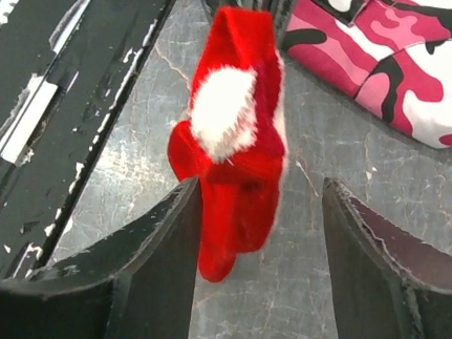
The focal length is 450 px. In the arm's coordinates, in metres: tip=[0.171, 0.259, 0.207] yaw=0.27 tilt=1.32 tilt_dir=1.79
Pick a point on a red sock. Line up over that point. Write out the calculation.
Red sock: pixel (228, 149)
Where the gripper would land: (262, 186)
Error right in the picture ≈ -0.013 m
Error up in the picture ≈ 0.004 m
Picture right, in the arm's axes = (cos(yaw), sin(yaw)) = (cos(0.27), sin(0.27)) = (0.964, 0.267)
Picture up, in the arm's axes = (-sin(yaw), cos(yaw)) = (-0.267, 0.964)
Move = error right × picture right + error up × picture up = -0.013 × (0.964, 0.267) + 0.004 × (-0.267, 0.964) = (-0.014, 0.000) m
New position = tip + move = (0.171, 0.259) + (-0.014, 0.000) = (0.157, 0.259) m
Length of the move = √((-0.014)² + 0.000²) = 0.014 m
Already lined up (within 0.02 m)? 0.014 < 0.02, so yes
